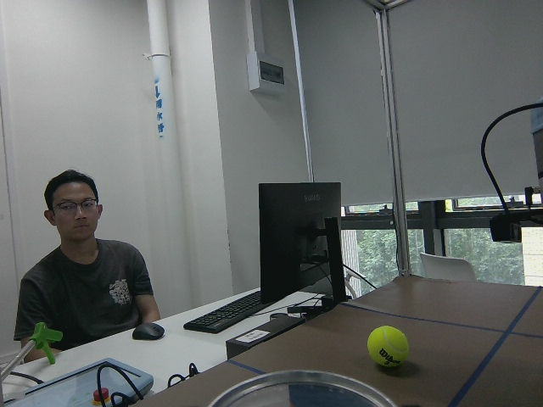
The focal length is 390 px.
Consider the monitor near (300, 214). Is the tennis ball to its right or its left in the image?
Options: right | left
right
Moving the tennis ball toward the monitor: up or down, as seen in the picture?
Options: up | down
up
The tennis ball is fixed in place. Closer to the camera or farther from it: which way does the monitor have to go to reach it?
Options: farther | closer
closer
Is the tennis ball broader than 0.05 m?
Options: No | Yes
Yes
